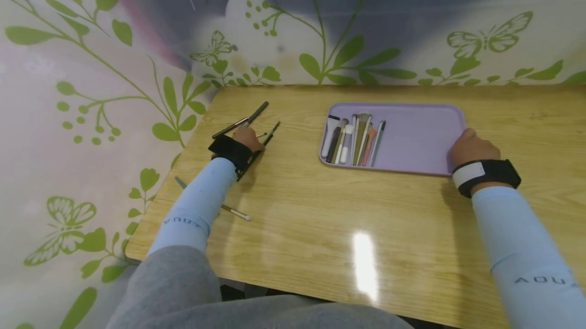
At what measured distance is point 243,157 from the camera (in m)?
0.453

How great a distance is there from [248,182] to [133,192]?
0.239m

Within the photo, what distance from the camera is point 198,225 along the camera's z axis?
318mm

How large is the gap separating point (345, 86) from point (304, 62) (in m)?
0.154

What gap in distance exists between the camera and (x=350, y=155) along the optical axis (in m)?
0.514

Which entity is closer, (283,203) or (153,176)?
(283,203)

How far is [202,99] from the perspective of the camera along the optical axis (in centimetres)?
68.5

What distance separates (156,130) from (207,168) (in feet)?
0.780

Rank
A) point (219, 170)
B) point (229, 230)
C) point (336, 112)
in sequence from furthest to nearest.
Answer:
point (336, 112)
point (229, 230)
point (219, 170)

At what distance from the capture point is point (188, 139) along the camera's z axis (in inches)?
25.51

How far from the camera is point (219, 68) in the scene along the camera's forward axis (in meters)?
0.680

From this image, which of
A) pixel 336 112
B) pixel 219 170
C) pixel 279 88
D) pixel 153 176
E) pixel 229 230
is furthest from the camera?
pixel 279 88

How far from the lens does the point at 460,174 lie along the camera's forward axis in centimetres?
38.1

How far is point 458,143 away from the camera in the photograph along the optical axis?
45.3 centimetres

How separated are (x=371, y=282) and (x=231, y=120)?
55.5 cm

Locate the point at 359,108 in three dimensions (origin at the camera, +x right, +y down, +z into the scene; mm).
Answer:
(173, -161, 599)

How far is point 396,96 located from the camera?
2.048 ft

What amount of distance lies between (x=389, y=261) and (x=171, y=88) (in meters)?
0.623

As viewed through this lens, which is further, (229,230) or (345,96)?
(345,96)

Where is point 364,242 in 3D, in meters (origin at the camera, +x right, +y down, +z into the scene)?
(0.126, 0.154, 0.409)

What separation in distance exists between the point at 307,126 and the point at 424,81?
30.5 centimetres

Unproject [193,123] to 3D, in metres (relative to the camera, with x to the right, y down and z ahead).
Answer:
(-0.285, -0.132, 0.657)

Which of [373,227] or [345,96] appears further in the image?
[345,96]
